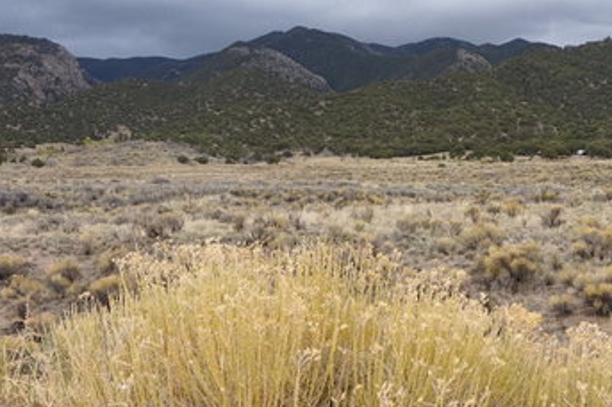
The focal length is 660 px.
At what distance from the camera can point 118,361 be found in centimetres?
303

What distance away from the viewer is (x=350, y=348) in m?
3.39

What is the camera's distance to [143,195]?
2782cm

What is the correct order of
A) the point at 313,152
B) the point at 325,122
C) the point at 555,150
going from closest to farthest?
the point at 555,150 → the point at 313,152 → the point at 325,122

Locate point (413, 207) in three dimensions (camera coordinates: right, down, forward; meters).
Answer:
(3.55, 0.17, 21.35)

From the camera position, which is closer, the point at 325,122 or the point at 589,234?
the point at 589,234

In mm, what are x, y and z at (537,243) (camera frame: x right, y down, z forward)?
(5134, 889, 14054)

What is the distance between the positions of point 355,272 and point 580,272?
850 centimetres

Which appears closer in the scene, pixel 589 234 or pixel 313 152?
pixel 589 234

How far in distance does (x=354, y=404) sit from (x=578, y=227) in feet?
45.5

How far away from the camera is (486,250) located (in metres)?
13.8

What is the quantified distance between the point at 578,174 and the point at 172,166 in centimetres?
2942

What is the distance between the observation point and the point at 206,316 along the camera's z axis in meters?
3.11

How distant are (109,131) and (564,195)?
5736 centimetres

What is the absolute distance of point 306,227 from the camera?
59.5 ft

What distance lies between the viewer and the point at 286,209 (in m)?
23.1

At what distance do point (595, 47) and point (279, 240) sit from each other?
242 ft

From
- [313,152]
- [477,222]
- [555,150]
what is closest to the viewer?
[477,222]

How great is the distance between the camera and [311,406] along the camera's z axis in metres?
3.04

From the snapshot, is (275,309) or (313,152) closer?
(275,309)

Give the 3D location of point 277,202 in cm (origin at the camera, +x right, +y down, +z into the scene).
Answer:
(-98, 1, 2577)

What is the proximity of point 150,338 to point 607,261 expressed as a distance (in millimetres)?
11531

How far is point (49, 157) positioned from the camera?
2113 inches
